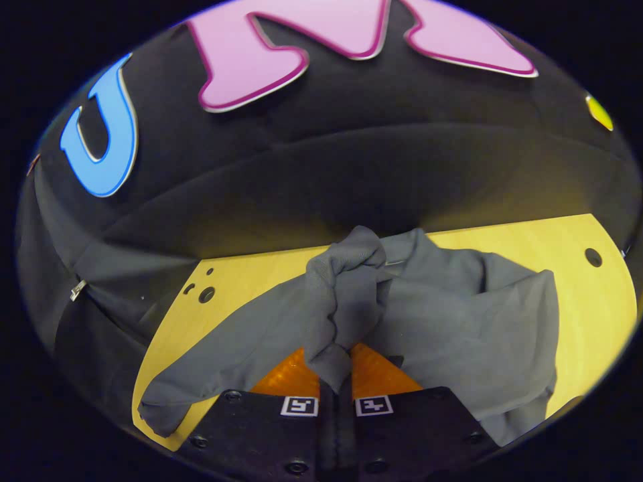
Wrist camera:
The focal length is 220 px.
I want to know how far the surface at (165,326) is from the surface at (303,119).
about 60.0 cm
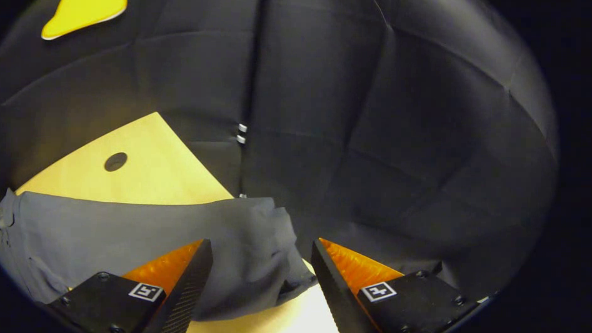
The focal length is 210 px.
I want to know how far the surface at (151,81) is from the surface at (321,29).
about 40.4 cm
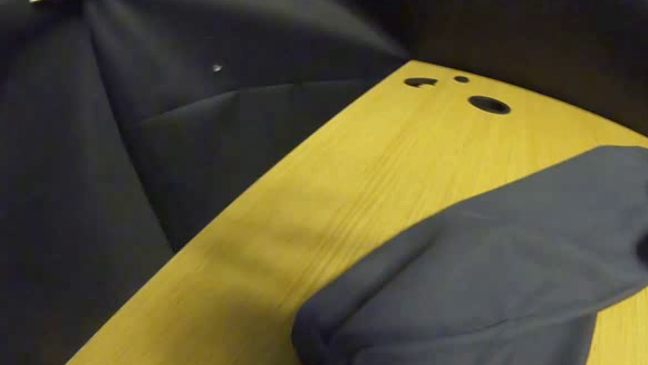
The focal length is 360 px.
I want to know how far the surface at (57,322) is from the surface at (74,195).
about 24.9 cm
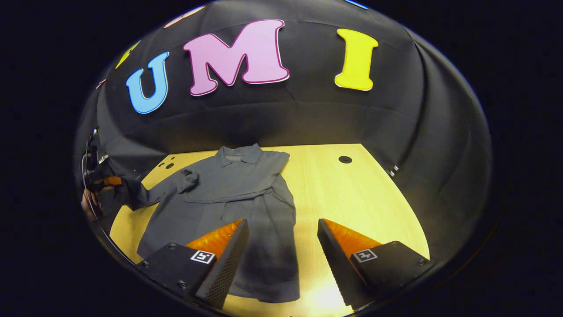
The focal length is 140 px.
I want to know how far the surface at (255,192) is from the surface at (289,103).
about 36.2 cm
